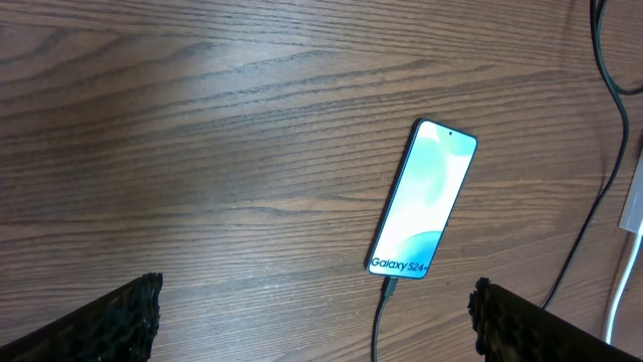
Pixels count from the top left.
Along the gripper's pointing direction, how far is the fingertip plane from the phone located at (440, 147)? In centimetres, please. 22.0 centimetres
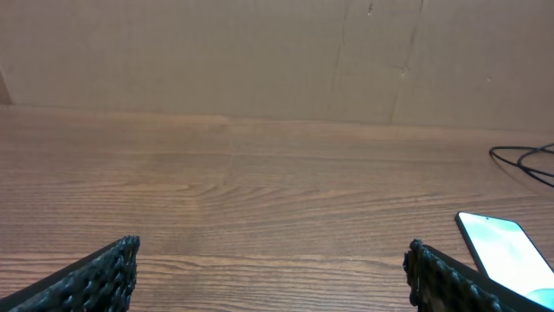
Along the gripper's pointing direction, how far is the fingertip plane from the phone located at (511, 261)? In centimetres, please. 15.5 centimetres
